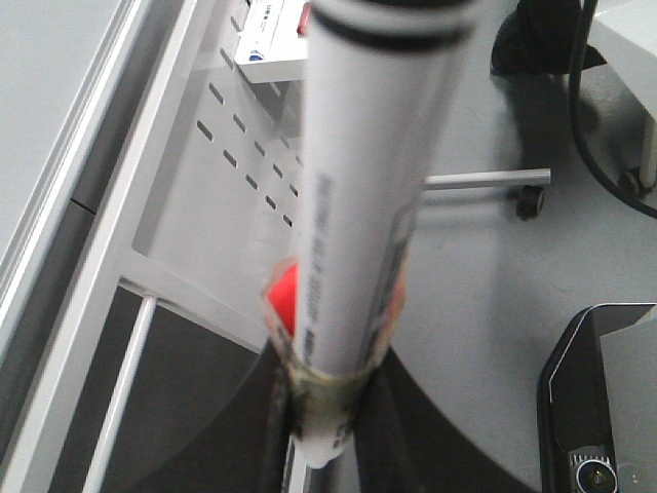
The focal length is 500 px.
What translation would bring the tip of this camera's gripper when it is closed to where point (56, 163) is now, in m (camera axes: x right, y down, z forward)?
(-0.152, -0.068, 0.169)

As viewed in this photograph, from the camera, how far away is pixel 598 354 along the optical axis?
77.6 cm

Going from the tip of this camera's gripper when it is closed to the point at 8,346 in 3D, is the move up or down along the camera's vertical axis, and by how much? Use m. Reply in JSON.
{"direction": "down", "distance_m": 0.027}

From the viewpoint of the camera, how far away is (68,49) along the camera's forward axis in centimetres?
29.6

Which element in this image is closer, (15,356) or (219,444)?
(219,444)

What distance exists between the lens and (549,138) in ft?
3.672

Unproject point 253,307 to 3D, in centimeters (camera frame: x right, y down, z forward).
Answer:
(-7.2, 7.8, 48.1)

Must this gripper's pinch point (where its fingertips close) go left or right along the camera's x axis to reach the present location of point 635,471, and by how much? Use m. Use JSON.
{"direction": "right", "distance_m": 0.385}

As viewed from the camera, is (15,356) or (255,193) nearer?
(15,356)

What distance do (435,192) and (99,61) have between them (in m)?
0.912

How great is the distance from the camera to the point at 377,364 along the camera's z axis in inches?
3.69

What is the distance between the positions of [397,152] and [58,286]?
29.2 centimetres

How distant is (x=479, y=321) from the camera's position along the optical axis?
0.992m

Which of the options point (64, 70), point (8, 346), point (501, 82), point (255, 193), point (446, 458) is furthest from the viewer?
point (501, 82)

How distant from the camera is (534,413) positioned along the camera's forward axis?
891mm

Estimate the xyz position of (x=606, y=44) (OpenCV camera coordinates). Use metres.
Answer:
(0.175, -0.114, 0.323)

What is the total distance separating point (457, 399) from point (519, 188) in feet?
1.502

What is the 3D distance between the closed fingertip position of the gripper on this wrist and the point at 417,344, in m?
0.935

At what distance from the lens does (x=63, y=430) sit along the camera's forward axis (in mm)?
279

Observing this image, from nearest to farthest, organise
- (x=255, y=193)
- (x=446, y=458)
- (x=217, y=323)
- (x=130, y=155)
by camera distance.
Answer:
(x=446, y=458) → (x=130, y=155) → (x=217, y=323) → (x=255, y=193)

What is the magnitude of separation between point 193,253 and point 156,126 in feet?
0.334

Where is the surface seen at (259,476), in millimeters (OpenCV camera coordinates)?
(-9, 31, 63)

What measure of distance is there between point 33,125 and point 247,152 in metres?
0.228

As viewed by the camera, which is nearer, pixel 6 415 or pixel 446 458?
pixel 446 458

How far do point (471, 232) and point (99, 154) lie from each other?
885mm

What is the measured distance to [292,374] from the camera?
0.300 feet

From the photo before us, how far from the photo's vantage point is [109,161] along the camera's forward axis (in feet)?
1.073
